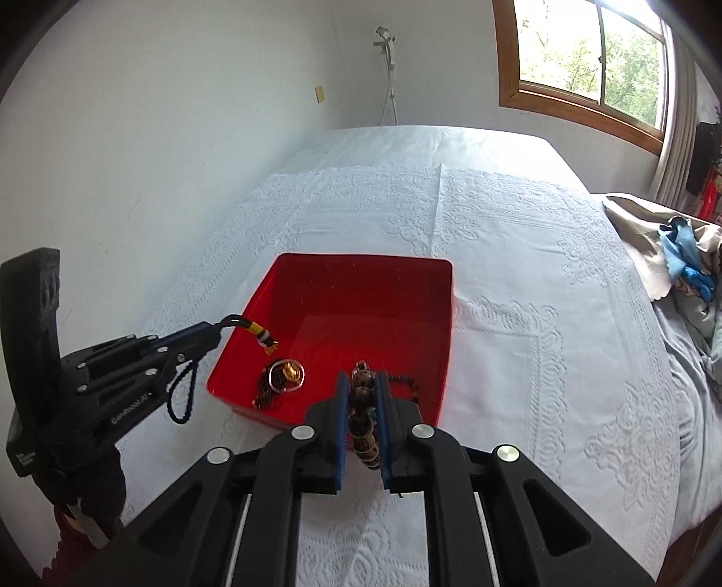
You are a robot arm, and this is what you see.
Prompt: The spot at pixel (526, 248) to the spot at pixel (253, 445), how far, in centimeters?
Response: 51.0

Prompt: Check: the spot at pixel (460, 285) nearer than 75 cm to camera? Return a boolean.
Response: True

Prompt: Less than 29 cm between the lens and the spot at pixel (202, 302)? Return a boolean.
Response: False

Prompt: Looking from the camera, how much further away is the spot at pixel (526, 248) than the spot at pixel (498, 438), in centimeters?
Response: 16.5

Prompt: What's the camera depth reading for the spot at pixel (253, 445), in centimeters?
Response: 28.8

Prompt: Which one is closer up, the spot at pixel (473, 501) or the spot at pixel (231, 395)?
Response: spot at pixel (473, 501)

